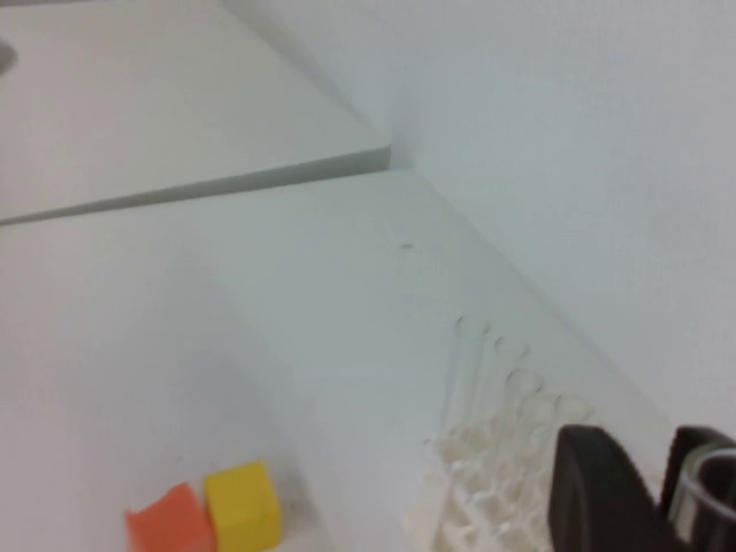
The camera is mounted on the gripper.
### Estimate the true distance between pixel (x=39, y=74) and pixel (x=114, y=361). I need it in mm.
521 mm

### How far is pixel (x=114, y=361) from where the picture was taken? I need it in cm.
49.8 cm

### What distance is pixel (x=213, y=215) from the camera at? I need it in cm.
65.8 cm

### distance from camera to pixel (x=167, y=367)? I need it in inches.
19.7 in

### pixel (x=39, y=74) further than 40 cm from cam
Yes

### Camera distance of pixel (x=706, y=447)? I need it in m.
0.103 m

